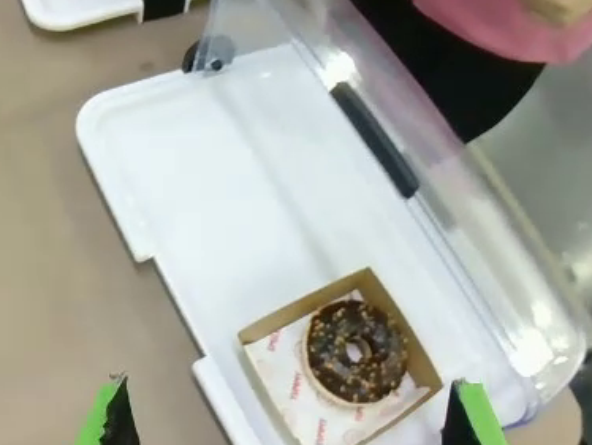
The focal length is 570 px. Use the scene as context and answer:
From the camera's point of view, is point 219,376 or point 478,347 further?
point 478,347

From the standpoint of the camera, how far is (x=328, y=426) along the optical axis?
0.461 m

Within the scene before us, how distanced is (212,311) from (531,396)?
271 millimetres

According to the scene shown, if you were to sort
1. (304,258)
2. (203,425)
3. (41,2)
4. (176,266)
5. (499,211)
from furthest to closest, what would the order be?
(41,2) > (304,258) > (176,266) > (203,425) > (499,211)

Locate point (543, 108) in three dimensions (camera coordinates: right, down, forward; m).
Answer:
(1.047, -0.485, 2.243)

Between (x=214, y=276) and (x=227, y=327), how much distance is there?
1.89 inches

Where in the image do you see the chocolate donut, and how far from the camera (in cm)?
[353,352], 48.5 cm

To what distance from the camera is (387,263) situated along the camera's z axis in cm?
56.2

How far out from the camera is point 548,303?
14.68 inches

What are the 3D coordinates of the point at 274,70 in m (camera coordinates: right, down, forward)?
(-0.024, -0.173, 0.637)

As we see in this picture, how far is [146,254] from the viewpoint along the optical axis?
474 millimetres

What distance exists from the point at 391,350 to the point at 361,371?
3.5cm

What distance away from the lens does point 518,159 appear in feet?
6.727

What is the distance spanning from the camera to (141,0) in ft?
1.990

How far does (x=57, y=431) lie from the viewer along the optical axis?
409 millimetres

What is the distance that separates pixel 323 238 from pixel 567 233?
5.630ft

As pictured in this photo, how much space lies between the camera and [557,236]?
193.8 centimetres

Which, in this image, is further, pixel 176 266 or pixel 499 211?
pixel 176 266
